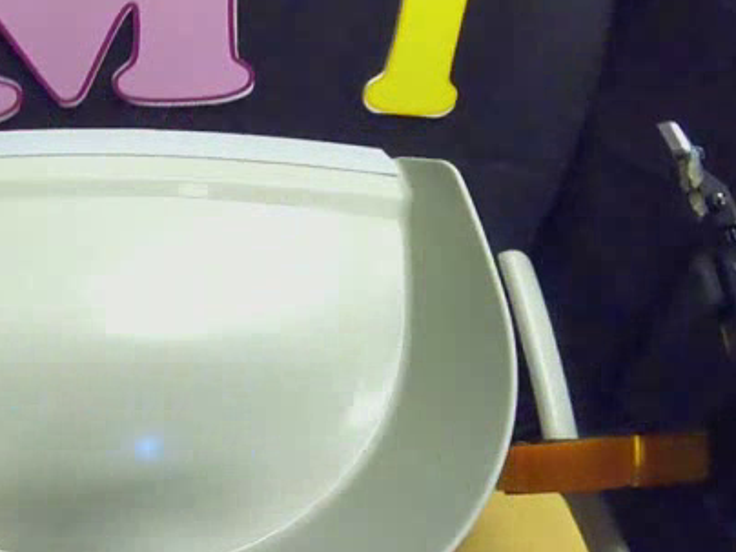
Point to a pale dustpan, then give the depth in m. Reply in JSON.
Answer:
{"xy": [117, 378], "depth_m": 0.132}

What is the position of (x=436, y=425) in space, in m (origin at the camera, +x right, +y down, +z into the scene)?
(0.020, 0.043, 0.149)

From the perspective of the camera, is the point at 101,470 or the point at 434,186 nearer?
the point at 101,470

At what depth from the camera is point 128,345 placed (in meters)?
0.136

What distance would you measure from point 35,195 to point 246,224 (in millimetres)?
58

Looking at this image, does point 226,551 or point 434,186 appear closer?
point 226,551

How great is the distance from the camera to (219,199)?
15.5 cm

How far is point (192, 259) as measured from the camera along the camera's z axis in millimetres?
149

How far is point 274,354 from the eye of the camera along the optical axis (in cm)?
15.2

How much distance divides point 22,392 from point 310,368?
0.077 metres

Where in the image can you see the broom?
[543, 345]

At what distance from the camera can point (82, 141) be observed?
14.2 cm

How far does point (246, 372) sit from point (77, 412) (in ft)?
0.151

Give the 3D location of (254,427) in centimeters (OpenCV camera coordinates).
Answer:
(-2.9, 4.4, 14.3)

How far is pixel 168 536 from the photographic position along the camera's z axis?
0.122 m

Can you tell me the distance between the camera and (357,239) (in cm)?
17.1

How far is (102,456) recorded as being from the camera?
0.124 metres

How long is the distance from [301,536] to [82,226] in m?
0.108
